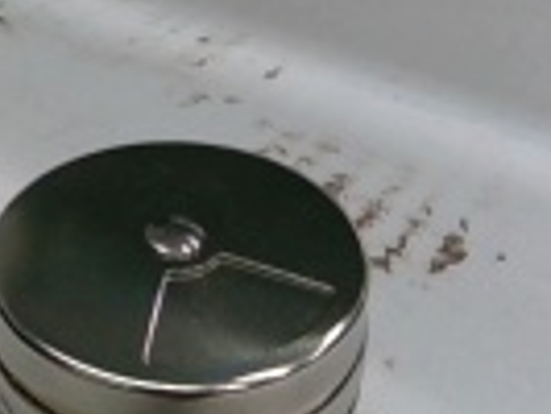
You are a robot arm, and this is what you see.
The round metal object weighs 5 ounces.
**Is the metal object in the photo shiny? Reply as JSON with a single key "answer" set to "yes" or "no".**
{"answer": "yes"}

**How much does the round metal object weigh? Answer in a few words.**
5 ounces

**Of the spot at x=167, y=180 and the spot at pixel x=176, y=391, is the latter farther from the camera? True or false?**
False.

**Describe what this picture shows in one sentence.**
A round metal object with a dark, reflective top sits on a pale surface scattered with small brown specks.

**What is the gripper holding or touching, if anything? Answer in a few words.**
Nothing; no gripper is visible

